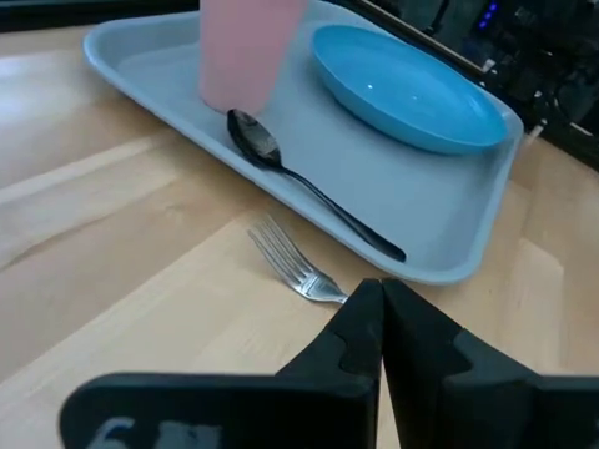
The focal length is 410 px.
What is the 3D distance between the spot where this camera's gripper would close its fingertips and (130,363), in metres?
0.133

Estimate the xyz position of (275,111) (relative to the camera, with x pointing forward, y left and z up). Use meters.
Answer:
(0.374, 0.021, 0.103)

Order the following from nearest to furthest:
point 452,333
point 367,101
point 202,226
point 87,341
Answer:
point 452,333, point 87,341, point 202,226, point 367,101

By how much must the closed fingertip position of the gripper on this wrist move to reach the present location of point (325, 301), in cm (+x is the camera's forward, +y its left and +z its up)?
(13.5, 0.5, -2.6)

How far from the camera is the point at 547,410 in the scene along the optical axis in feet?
0.109

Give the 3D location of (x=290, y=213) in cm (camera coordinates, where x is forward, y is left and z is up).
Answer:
(28.7, 0.6, 0.7)

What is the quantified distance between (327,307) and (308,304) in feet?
0.039

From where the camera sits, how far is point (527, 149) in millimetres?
507

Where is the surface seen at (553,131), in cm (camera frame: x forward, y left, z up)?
(53.4, -35.6, 13.1)

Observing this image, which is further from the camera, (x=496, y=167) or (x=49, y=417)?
(x=496, y=167)

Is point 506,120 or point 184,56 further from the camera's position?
point 506,120

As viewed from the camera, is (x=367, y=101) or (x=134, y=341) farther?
(x=367, y=101)

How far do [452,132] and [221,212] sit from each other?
0.983 ft

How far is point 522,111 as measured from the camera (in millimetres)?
539

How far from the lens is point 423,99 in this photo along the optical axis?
490 millimetres

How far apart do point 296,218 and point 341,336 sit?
0.702 feet

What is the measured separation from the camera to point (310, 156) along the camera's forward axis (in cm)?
34.2

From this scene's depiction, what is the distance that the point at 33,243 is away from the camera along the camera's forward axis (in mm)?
217

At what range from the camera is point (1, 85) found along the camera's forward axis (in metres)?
0.293

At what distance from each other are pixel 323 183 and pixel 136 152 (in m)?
0.135

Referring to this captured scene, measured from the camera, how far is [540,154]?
509 mm

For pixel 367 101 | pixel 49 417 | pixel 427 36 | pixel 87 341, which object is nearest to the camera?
pixel 49 417

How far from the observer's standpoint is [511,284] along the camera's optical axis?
30.8 centimetres

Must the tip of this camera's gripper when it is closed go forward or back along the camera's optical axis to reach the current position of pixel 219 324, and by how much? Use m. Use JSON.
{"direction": "forward", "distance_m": 0.106}

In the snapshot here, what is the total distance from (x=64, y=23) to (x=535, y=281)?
0.455 m

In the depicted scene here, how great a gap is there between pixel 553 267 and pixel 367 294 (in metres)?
0.330

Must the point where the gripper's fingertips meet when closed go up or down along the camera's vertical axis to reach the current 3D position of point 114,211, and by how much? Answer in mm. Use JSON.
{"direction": "up", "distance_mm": 28}
